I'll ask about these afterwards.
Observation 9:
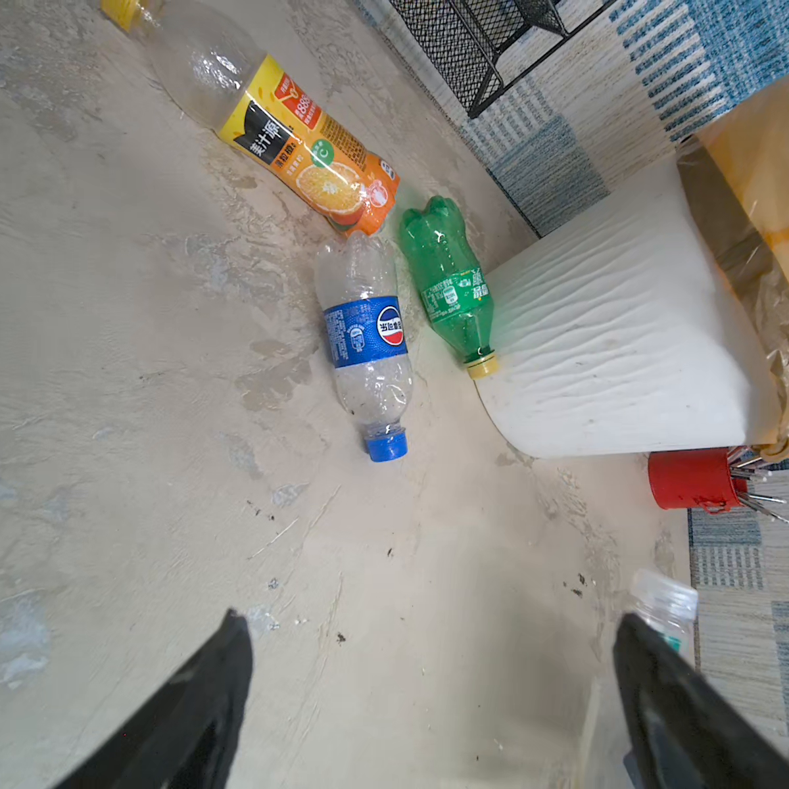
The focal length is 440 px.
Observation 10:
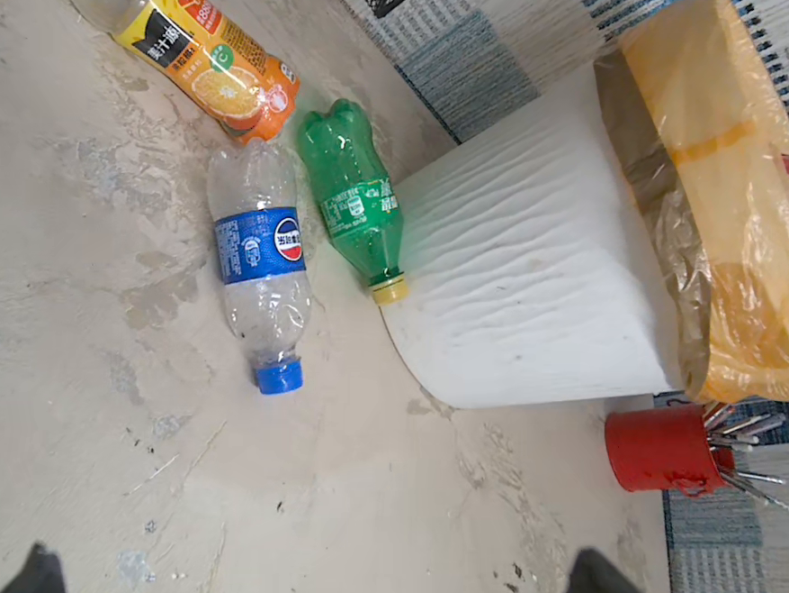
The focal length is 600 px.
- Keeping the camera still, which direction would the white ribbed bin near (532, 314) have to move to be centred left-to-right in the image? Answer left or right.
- Left.
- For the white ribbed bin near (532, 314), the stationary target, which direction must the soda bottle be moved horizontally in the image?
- Right.
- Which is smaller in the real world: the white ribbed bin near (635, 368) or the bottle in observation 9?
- The bottle.
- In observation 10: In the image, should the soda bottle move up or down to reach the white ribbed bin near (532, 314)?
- Down.
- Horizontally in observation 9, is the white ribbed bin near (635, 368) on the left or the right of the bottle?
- Right.
